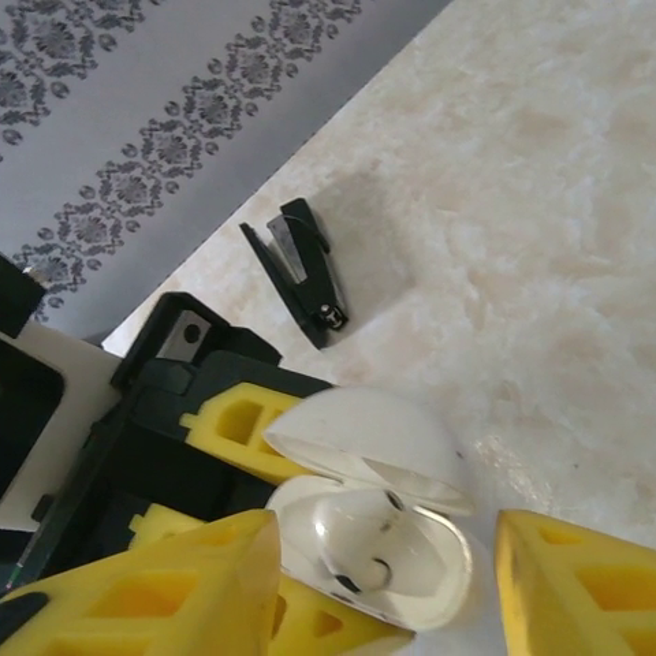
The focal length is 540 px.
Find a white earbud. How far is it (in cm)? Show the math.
Position in the image: (354, 520)
Opposite edges: (356, 491), (368, 590)
Size in pixels = √((368 − 356)² + (590 − 491)²) = 100 px
Actual size ≈ 1.8 cm
Distance from the camera = focal length × actual size / size in pixels = 540 × 1.8 / 100 = 9.7 cm
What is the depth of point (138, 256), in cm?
59.7
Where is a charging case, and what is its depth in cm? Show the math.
Position in the image: (364, 438)
Opposite edges: (360, 388), (378, 617)
Size in pixels = √((378 − 360)² + (617 − 388)²) = 230 px
Actual size ≈ 4.2 cm
Distance from the camera = focal length × actual size / size in pixels = 540 × 4.2 / 230 = 9.9 cm
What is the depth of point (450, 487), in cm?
9.2
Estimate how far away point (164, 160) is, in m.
0.555
